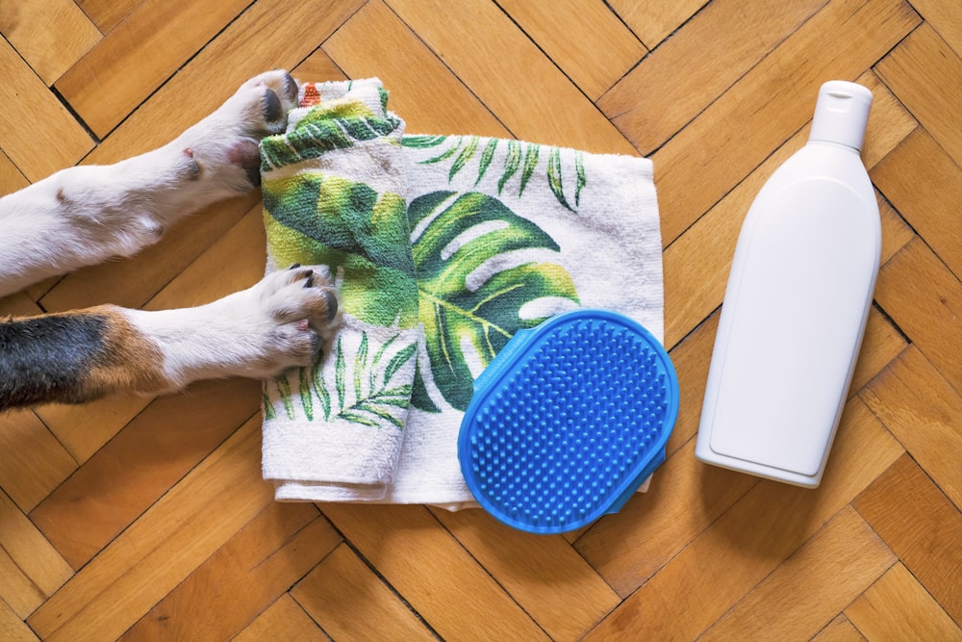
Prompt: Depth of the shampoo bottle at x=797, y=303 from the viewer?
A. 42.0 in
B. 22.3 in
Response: B

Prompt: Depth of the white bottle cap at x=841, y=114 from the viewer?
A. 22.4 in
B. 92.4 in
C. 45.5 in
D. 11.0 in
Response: A

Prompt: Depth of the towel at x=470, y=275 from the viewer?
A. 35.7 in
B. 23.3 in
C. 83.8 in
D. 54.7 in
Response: B

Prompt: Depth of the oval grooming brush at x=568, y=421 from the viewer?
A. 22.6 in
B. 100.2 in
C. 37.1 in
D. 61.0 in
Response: A

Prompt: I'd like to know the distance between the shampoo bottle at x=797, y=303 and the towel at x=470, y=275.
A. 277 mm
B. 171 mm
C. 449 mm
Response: B

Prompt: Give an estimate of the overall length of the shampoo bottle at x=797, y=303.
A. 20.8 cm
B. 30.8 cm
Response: A

